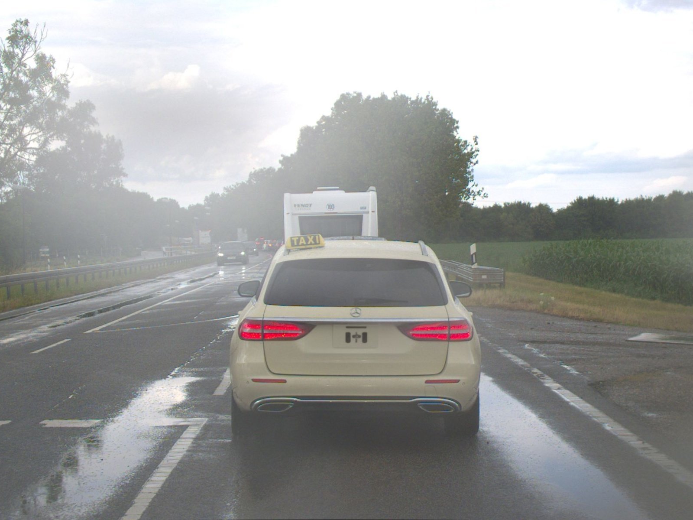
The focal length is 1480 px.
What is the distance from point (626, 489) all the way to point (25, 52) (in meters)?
52.1

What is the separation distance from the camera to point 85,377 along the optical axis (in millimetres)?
16446

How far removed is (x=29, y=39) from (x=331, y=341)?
55103 millimetres

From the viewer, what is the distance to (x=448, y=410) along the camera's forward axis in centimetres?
997

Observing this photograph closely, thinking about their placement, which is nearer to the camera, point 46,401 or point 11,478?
point 11,478

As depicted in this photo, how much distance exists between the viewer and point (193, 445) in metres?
10.9

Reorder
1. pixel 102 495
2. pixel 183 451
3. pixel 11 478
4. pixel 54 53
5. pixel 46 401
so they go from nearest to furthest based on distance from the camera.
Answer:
pixel 102 495, pixel 11 478, pixel 183 451, pixel 46 401, pixel 54 53

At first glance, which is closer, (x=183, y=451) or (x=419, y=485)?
(x=419, y=485)

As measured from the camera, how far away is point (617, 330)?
82.4 ft

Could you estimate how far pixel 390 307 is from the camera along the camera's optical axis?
10022mm

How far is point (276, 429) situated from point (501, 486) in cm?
157

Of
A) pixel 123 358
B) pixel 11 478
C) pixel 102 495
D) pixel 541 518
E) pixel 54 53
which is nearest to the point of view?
pixel 541 518

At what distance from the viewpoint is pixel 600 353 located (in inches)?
765

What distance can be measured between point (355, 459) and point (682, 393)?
5.74 meters

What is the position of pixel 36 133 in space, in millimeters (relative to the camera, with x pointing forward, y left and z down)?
(59388, 12459, -5043)

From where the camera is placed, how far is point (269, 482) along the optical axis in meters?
9.97

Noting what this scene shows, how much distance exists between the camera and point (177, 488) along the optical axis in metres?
9.14

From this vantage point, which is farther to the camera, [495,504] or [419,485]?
[419,485]

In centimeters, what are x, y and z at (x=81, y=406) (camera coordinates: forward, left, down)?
(1360, 243, 133)

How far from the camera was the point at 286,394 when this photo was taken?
1000 centimetres

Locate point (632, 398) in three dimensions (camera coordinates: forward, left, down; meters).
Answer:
(14.47, -2.78, 1.34)

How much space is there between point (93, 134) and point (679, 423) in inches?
1992

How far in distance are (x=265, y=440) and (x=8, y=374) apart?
772cm
